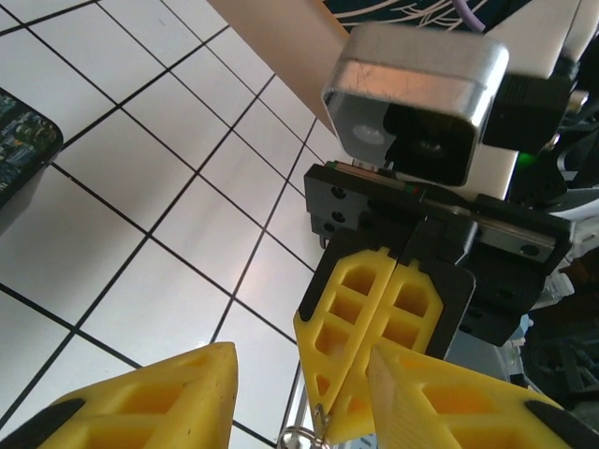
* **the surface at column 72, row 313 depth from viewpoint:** 266 millimeters
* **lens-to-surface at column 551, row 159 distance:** 208 millimeters
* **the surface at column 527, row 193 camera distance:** 221 millimeters
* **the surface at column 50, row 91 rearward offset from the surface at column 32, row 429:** 270 millimeters
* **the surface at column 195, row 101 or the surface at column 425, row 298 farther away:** The surface at column 195, row 101
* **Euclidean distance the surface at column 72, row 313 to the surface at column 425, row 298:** 253 millimeters
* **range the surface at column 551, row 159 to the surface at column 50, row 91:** 392 millimeters
